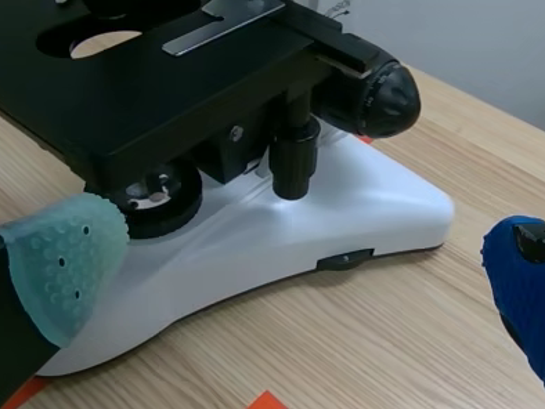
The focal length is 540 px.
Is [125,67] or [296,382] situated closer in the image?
[125,67]

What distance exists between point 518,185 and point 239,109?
330mm

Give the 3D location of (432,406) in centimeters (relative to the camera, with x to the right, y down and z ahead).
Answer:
(9.7, 12.4, 31.6)

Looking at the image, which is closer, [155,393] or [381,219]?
[155,393]

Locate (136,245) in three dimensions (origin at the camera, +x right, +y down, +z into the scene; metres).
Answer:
(-0.074, 0.023, 0.308)

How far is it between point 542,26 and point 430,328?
109.9cm

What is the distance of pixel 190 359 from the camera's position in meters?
0.339

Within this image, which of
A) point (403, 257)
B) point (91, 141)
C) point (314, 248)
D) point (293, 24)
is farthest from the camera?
point (403, 257)

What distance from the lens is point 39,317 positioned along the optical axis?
0.356 feet

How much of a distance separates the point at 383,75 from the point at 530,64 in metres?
1.125

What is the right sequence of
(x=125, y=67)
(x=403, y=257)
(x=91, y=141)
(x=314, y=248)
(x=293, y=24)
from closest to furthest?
(x=91, y=141) → (x=125, y=67) → (x=293, y=24) → (x=314, y=248) → (x=403, y=257)

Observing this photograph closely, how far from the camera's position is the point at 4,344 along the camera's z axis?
0.101 meters

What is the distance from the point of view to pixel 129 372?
333 mm

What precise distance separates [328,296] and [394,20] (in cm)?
109.0

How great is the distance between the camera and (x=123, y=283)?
304 millimetres

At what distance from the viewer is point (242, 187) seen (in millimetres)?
343

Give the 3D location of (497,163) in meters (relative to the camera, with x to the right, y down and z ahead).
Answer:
(0.209, -0.038, 0.484)

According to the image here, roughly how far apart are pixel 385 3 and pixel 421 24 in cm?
10.0

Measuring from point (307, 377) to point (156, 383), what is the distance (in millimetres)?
90

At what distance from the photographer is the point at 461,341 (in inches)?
13.73

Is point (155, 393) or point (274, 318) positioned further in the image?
point (274, 318)

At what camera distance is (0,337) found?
3.93 inches

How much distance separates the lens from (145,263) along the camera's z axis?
307mm
